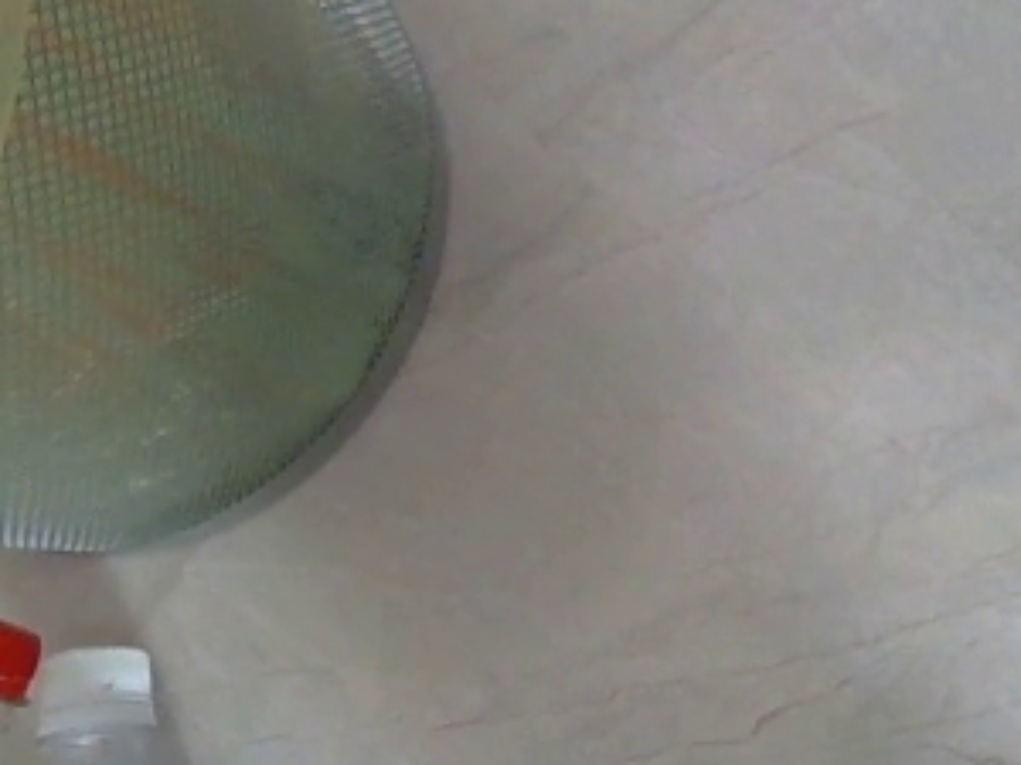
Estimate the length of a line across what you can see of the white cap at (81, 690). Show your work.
Actual span ≈ 3.1 cm
Endpoints: (34, 695), (149, 684)
Apparent span = √((149 − 34)² + (695 − 684)²) = 116 px
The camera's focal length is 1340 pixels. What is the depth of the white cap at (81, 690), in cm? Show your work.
Depth = focal length × actual span ÷ apparent span = 1340 × 3.1 ÷ 116 = 35.8 cm
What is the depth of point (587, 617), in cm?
35.0
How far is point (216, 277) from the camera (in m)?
0.281
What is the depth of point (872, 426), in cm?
33.9
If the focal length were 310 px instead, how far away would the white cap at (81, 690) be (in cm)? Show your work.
Depth = focal length × actual span ÷ apparent span = 310 × 3.1 ÷ 116 = 8.3 cm
